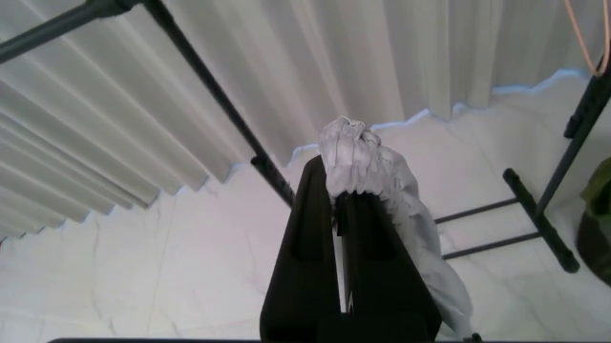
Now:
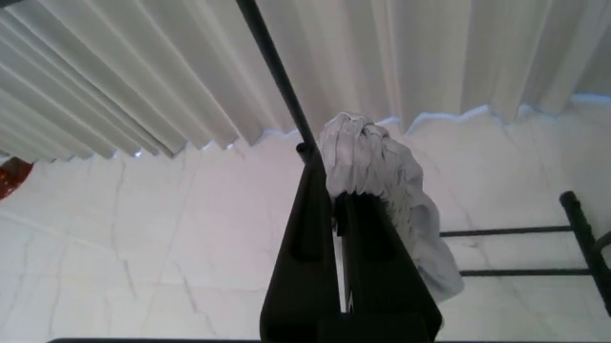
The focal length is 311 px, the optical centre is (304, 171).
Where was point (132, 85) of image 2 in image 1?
[98, 143]
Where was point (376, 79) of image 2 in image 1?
[324, 101]
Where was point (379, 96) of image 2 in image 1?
[331, 116]
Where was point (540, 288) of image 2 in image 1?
[503, 258]
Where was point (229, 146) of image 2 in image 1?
[201, 187]
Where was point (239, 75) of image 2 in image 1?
[199, 118]
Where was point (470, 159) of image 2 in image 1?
[421, 157]
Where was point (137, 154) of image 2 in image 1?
[112, 212]
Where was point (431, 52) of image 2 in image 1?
[365, 71]
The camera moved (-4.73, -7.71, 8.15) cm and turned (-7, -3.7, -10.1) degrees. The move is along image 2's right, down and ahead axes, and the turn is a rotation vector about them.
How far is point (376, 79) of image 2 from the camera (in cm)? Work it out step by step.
In image 1: (324, 101)
Lens distortion: small
With the camera's turn undone = (324, 101) rotated by (7, 3.7, 10.1) degrees = (361, 66)
Disparity in x = 361 − 376 = -15 px
Pixels from centre = 361 − 304 = 57 px
Depth = (focal length × move right − pixels from centre × move ahead) / disparity = (311 × (-4.73) − 57 × 8.15) / (-15) = (-1471.03 − 464.55) / (-15) = -1935.58 / (-15) = 129.0 cm
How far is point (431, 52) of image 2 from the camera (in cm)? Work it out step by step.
In image 1: (365, 71)
Lens distortion: small
With the camera's turn undone = (365, 71) rotated by (7, 3.7, 10.1) degrees = (411, 40)
Disparity in x = 411 − 431 = -20 px
Pixels from centre = 411 − 304 = 107 px
Depth = (focal length × move right − pixels from centre × move ahead) / disparity = (311 × (-4.73) − 107 × 8.15) / (-20) = (-1471.03 − 872.05) / (-20) = -2343.08 / (-20) = 117.2 cm
